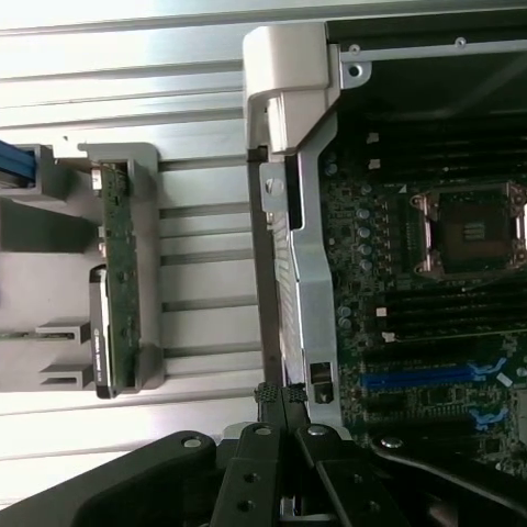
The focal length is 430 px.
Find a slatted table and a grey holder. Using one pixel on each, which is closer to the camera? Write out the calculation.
Slatted table: at (203, 253), depth ~ 36.8 cm
Grey holder: at (18, 224), depth ~ 24.2 cm
Comparison: 24.2 < 36.8
Answer: grey holder
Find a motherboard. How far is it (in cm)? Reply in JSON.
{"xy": [434, 329], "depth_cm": 34.5}
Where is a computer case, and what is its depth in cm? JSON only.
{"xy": [290, 82], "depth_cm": 19.8}
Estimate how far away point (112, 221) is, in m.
0.294
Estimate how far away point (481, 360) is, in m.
0.355
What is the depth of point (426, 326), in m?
0.346
